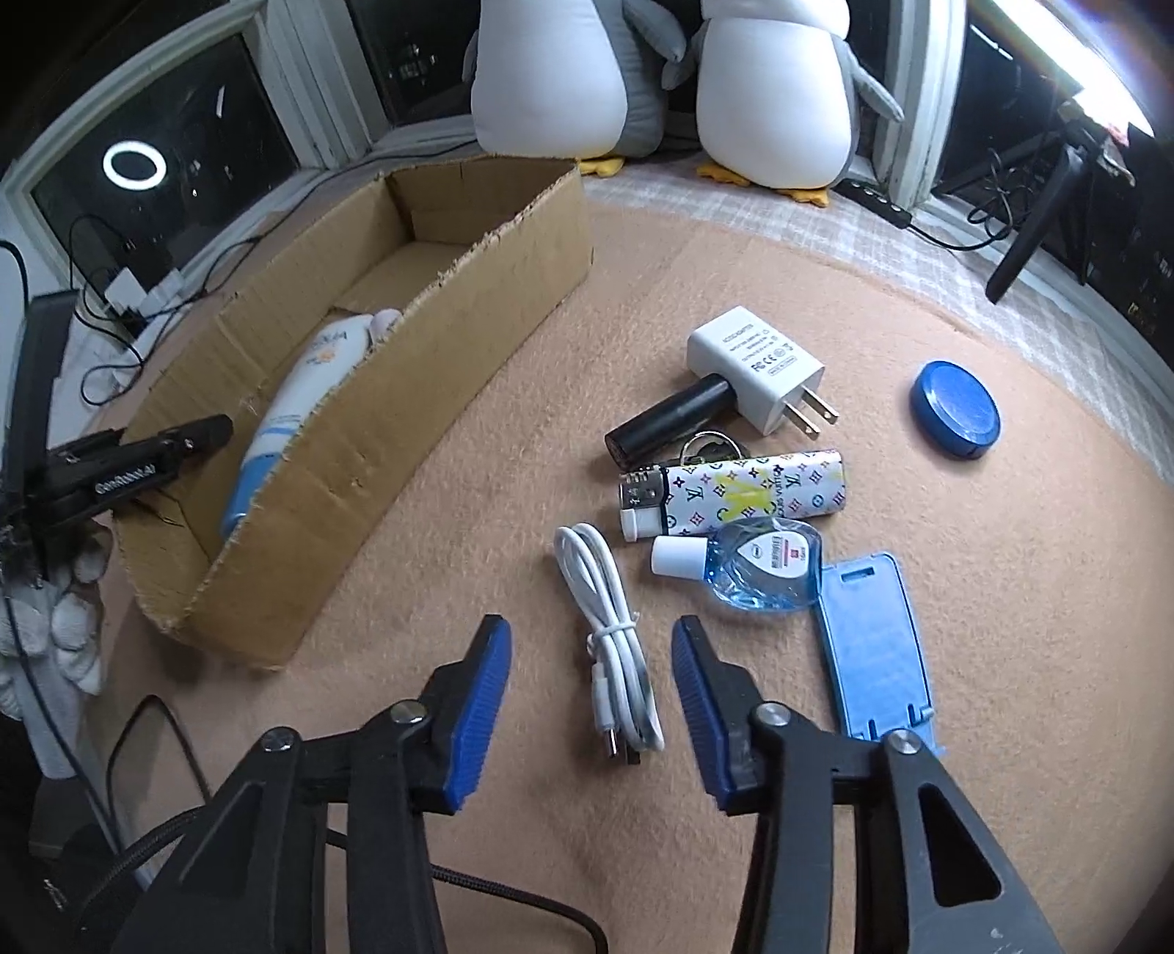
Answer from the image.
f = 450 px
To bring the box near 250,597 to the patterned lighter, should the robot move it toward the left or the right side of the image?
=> Right
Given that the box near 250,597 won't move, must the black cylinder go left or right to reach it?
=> Left
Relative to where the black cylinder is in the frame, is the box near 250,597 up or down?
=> Down
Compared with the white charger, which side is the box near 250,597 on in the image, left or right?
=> Left
